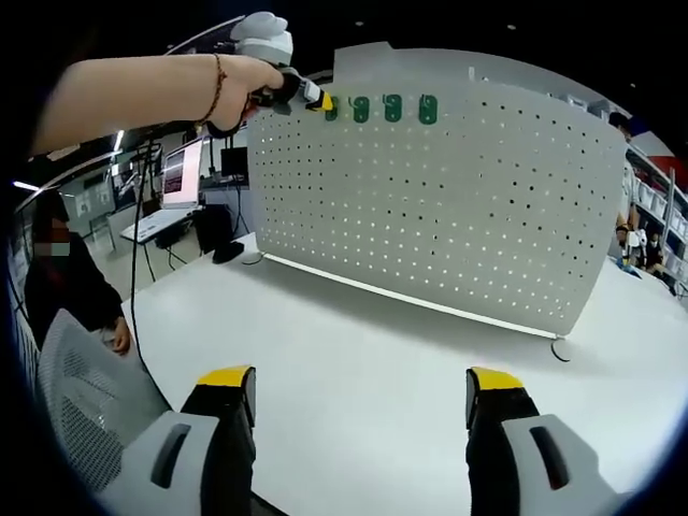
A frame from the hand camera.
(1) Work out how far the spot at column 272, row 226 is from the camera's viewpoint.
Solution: 48.7 cm
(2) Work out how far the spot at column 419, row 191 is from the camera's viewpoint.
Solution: 30.9 cm
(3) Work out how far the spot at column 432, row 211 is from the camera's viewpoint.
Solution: 31.1 cm
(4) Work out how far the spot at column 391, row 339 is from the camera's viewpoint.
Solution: 31.5 cm
